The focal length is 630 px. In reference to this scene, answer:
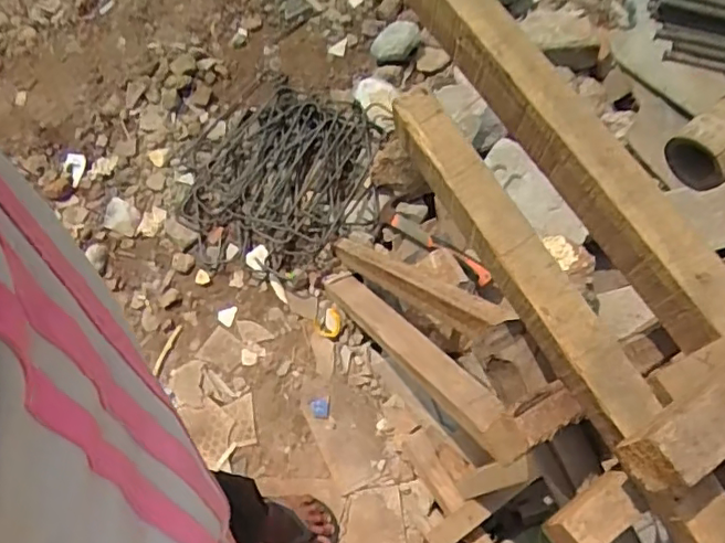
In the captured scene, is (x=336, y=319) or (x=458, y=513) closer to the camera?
(x=458, y=513)

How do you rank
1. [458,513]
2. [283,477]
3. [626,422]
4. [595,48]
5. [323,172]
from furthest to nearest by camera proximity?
[595,48]
[323,172]
[283,477]
[458,513]
[626,422]

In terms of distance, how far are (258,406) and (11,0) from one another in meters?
1.137

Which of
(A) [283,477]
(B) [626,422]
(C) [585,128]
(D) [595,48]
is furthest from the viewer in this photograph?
(D) [595,48]

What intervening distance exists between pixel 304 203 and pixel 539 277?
1.001m

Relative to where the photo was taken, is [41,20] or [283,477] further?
[41,20]

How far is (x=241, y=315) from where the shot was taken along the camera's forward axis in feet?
4.525

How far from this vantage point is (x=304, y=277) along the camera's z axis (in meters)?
1.383

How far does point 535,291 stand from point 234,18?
1.228 m

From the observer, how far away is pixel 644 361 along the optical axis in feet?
1.682

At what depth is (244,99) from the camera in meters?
1.465

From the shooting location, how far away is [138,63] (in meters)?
1.423

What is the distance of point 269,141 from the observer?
1395mm

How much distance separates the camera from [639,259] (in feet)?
1.545

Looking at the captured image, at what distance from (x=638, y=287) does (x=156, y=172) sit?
1181 mm

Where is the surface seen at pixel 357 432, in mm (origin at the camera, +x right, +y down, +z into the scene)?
(-10, 338, 1327)

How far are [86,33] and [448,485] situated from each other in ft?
4.193

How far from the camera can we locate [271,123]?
1465mm

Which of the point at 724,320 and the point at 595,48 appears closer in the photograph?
the point at 724,320

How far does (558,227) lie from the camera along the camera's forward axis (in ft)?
4.402

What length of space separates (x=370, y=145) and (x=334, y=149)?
0.285 feet

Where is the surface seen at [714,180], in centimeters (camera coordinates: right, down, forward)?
(25.8, -6.7, 46.3)

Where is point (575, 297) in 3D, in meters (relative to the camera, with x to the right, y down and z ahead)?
(0.149, 0.018, 0.440)
